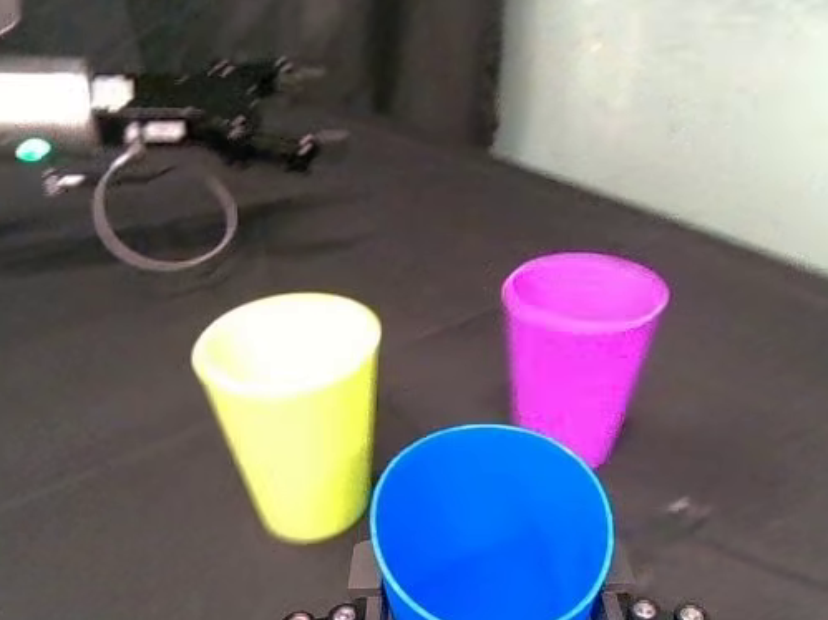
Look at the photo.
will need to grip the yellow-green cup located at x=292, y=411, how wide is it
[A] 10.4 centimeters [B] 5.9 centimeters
B
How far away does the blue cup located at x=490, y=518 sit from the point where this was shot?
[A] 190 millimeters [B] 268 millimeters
A
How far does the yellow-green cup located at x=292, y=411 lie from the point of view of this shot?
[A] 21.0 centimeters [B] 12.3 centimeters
A
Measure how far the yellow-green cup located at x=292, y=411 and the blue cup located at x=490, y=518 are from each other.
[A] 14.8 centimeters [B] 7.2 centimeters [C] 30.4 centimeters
B
